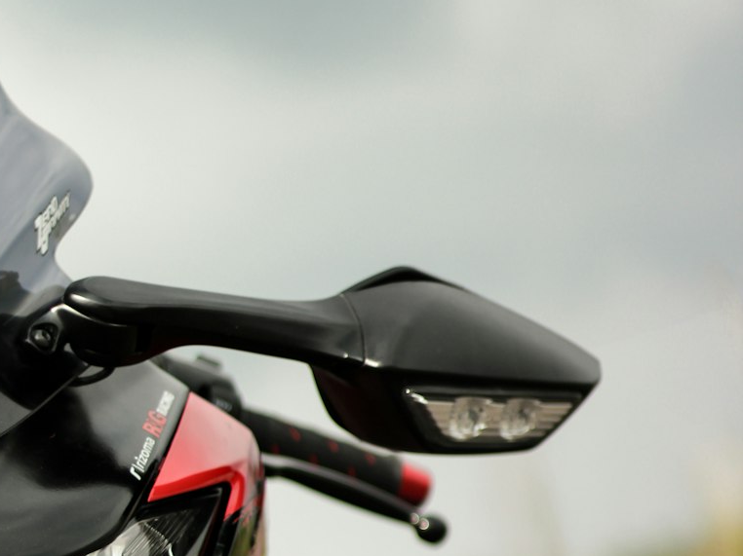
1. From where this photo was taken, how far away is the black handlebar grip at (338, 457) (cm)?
Roughly 134.8 centimeters.
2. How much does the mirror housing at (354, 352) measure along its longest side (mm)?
Roughly 253 millimeters.
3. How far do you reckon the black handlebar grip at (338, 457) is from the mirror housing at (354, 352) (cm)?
Roughly 36.6 centimeters.
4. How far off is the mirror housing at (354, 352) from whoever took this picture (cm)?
Roughly 98.3 centimeters.
